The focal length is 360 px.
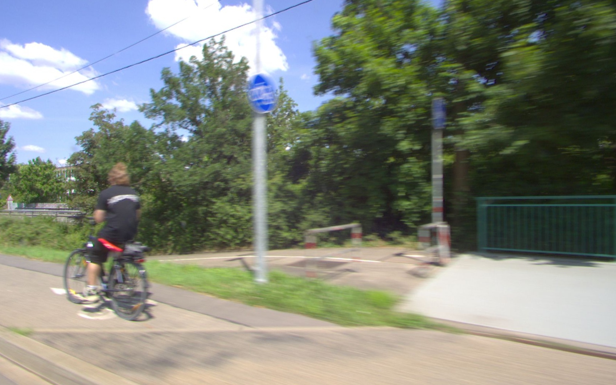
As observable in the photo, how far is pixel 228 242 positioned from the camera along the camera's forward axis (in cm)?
1406

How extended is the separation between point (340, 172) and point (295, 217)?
2169 millimetres

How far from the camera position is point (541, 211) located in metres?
8.93

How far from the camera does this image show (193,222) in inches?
610

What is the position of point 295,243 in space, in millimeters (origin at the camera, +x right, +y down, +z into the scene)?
(-430, 1692, 12184)

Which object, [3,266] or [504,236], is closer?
[3,266]

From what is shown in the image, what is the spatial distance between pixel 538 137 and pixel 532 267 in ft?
9.42

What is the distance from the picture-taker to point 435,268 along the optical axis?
7221mm

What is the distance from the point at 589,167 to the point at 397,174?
440cm

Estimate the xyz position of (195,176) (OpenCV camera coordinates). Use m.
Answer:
(-4.45, -0.59, 13.93)

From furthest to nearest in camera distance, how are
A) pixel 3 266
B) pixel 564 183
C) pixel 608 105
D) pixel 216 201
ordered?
pixel 216 201 > pixel 564 183 > pixel 608 105 > pixel 3 266

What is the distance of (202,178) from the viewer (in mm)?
14375

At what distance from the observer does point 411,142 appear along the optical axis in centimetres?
1006

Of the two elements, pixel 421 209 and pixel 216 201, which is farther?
pixel 216 201

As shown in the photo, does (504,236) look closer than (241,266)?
No

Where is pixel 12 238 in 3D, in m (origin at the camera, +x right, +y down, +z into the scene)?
(-8.73, 1.31, 10.14)

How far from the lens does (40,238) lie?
10.8m

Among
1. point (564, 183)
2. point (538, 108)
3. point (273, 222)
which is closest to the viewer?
point (538, 108)

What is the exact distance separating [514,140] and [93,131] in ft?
95.1

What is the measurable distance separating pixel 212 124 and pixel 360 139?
960 centimetres

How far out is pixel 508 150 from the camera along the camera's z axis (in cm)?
831

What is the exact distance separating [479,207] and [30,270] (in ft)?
33.3

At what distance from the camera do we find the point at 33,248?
362 inches
